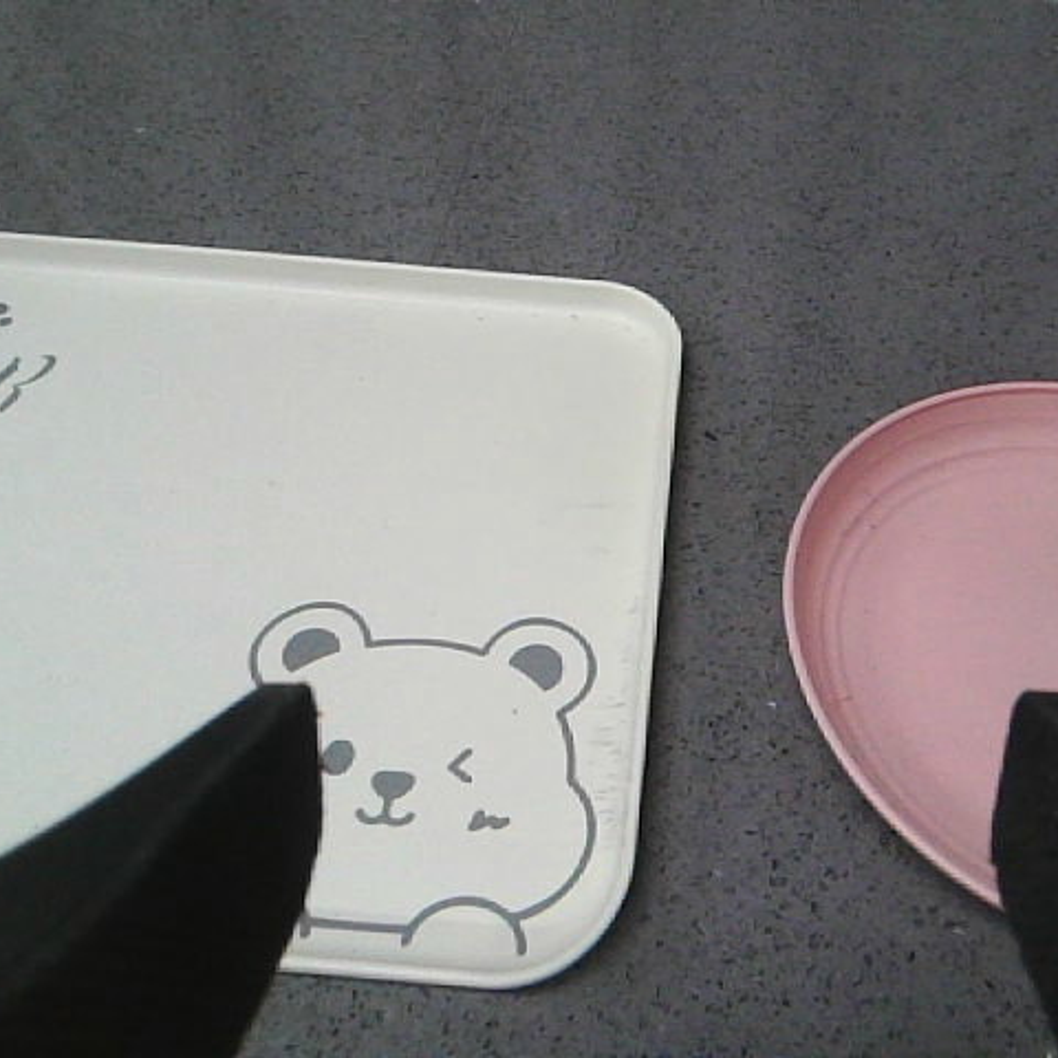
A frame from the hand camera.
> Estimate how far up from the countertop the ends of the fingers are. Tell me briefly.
The drop is 184 millimetres.
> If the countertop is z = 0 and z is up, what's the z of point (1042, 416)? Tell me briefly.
It's 21 millimetres up.
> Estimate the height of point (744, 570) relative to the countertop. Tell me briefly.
It's 0 millimetres up.
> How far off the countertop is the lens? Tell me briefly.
The camera is at 295 millimetres.
